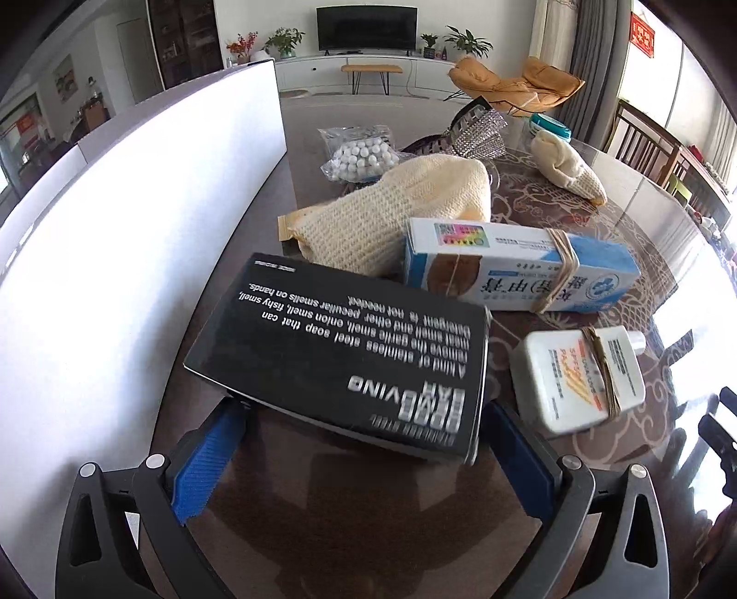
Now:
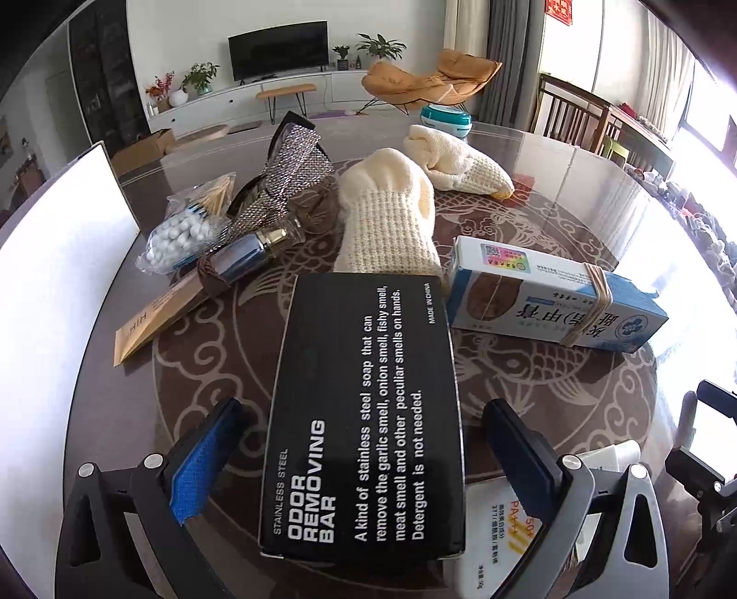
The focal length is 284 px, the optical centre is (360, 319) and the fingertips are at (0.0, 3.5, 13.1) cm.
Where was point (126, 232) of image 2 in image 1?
[278, 147]
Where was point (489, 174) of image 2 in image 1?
[592, 183]
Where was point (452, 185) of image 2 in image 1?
[566, 185]
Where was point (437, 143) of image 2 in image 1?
[563, 149]
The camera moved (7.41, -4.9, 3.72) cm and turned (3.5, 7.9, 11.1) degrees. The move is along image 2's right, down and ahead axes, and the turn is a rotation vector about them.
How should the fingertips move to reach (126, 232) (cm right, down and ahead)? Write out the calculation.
In image 1: (278, 147)
Lens distortion: too large to triangulate
Depth ~ 17.7 cm
Right of the camera ~ -20.7 cm
Down from the camera ~ -7.7 cm
Offset = (right, down, depth) - fingertips = (-20.7, -7.7, 17.7) - (0.0, 3.5, 13.1) = (-20.7, -11.2, 4.6) cm
Between the fingers? no
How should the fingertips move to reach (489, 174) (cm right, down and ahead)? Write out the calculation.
In image 1: (592, 183)
Lens distortion: too large to triangulate
Depth ~ 19.8 cm
Right of the camera ~ 10.8 cm
Down from the camera ~ -12.2 cm
Offset = (right, down, depth) - fingertips = (10.8, -12.2, 19.8) - (0.0, 3.5, 13.1) = (10.8, -15.7, 6.7) cm
Between the fingers? no
